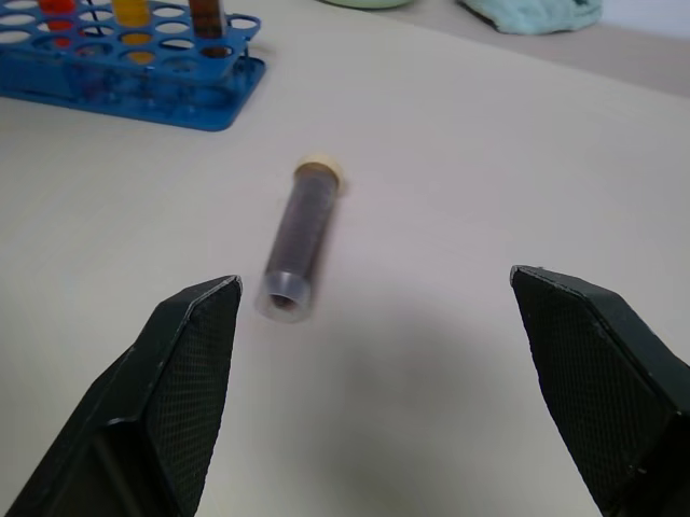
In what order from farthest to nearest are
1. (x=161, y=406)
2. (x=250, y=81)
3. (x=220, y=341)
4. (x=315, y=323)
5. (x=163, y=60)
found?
(x=250, y=81), (x=163, y=60), (x=315, y=323), (x=220, y=341), (x=161, y=406)

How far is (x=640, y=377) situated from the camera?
61 millimetres

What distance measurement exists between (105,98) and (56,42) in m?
0.05

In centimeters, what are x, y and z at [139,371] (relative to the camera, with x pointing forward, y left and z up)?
(6.2, 2.9, -1.7)

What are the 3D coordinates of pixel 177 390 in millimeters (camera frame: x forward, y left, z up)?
(65, 25, -21)

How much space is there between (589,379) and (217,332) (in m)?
0.07

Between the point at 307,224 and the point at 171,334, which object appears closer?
the point at 171,334

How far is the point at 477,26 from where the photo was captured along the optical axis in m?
0.55

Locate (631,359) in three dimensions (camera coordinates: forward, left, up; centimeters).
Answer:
(6.3, -4.3, -1.5)

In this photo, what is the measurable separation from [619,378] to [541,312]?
0.03 metres

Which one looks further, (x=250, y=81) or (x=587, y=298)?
(x=250, y=81)

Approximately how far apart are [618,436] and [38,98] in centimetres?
41.6

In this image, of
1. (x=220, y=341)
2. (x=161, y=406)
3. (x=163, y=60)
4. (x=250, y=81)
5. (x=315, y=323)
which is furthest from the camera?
(x=250, y=81)

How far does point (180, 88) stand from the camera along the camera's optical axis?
33.3 centimetres

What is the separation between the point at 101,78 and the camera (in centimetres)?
32.6

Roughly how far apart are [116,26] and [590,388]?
16.20 inches

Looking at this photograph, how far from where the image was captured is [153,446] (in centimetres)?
5.8

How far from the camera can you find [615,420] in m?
0.07

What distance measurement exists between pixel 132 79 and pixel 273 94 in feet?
0.38

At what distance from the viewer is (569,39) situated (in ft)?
1.79

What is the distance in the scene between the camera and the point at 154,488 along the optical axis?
0.06m

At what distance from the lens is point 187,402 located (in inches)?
2.70

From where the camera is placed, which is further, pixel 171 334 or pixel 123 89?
pixel 123 89
